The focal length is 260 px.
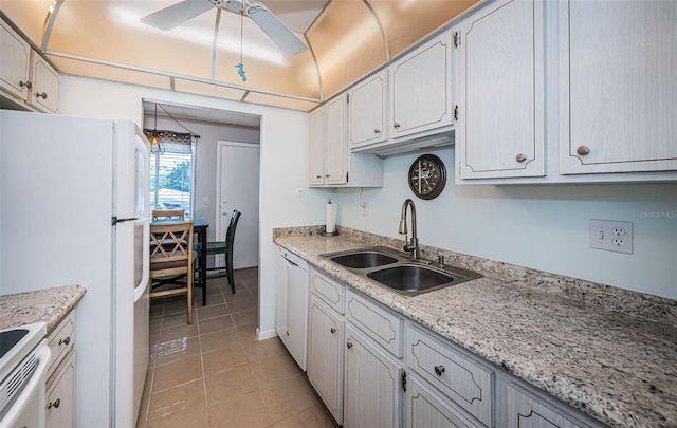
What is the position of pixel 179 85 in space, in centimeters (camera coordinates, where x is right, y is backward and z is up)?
(-124, -202, 101)

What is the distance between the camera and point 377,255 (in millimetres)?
1914

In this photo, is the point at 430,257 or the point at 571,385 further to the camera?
the point at 430,257

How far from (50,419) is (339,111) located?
2256 millimetres

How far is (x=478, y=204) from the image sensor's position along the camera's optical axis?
144 cm

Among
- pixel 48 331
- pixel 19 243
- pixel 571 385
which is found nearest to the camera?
pixel 571 385

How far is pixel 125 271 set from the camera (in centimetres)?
127

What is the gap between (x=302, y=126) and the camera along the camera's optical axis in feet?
8.65

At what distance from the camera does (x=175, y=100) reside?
2.15 metres

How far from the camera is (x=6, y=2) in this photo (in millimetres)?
1204

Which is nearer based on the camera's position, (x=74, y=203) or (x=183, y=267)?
(x=74, y=203)

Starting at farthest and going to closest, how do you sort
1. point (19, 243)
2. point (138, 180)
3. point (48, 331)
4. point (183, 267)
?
point (183, 267)
point (138, 180)
point (19, 243)
point (48, 331)

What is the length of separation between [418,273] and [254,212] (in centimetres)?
360

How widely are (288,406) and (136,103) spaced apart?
248cm

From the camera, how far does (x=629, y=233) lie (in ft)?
3.11

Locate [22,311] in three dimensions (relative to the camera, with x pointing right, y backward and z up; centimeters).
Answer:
(-118, -96, -36)

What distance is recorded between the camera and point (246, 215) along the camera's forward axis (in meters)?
4.50

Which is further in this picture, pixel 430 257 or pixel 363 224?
pixel 363 224

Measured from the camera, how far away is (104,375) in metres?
1.24

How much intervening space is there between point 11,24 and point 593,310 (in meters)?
2.90

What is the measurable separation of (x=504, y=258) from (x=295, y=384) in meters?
1.62

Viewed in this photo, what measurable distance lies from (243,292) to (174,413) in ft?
6.44

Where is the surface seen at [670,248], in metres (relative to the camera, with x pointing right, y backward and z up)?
(1.12, -0.87, -0.12)
